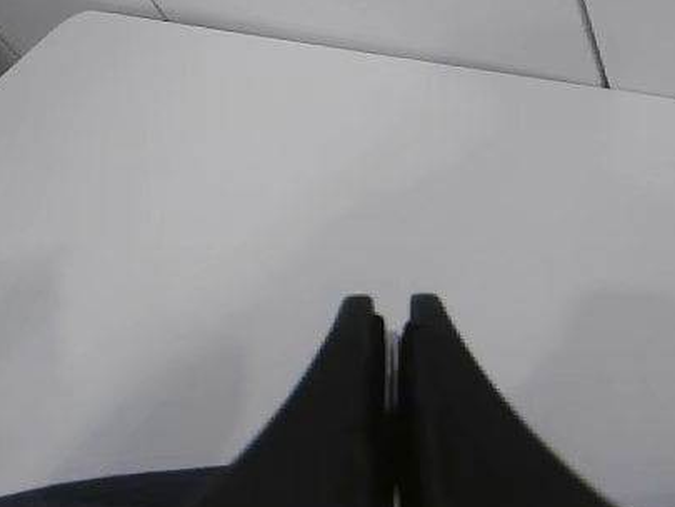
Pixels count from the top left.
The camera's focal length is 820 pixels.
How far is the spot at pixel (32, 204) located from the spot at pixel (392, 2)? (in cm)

29 centimetres

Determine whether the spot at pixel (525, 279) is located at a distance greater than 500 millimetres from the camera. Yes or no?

no

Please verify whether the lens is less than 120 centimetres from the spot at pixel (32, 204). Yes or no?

yes

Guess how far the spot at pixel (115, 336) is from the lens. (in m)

0.45 metres

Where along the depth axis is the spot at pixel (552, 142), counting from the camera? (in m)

0.39 metres

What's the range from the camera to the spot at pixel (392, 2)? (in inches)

17 inches

